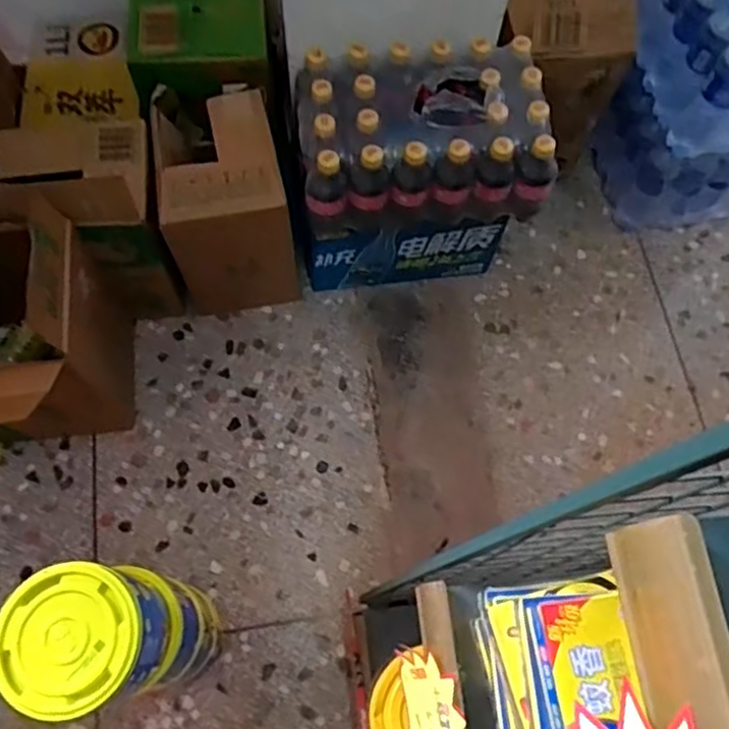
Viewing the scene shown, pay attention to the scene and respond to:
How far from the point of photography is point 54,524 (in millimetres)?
1109

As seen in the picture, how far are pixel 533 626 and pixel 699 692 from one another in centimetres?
15.7

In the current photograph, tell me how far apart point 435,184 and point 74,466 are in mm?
747

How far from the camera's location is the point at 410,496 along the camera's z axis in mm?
1156

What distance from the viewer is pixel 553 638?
16.00 inches

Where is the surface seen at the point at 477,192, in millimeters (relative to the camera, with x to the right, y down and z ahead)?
(167, -255, 1025)

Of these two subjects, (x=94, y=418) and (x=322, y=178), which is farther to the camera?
(x=94, y=418)

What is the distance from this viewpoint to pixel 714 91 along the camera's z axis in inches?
40.89

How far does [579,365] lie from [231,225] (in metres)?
0.68

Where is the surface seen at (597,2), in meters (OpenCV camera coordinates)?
(0.366, -0.569, 1.085)

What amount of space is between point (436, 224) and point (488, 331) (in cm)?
26.2

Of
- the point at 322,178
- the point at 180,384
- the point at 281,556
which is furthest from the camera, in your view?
the point at 180,384

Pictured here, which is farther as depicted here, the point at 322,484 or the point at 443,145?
the point at 322,484

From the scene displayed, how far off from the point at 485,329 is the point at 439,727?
2.716 ft

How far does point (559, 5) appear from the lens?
1082 millimetres

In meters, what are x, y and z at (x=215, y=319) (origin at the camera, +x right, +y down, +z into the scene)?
(-0.280, -0.085, 1.295)

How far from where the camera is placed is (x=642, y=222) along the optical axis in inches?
54.47

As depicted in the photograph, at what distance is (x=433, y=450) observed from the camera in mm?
1190

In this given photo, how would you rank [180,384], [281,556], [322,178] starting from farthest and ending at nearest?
[180,384] > [281,556] > [322,178]

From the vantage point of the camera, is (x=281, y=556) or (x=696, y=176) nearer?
(x=281, y=556)

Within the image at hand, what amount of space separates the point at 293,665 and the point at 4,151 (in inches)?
35.75

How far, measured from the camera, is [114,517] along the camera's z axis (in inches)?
44.40

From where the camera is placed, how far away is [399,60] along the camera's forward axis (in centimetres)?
101.4
